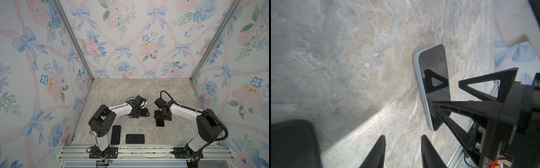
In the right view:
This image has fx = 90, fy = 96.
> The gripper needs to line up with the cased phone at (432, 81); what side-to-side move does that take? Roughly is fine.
5 cm right
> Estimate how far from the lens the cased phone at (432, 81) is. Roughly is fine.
About 17 cm
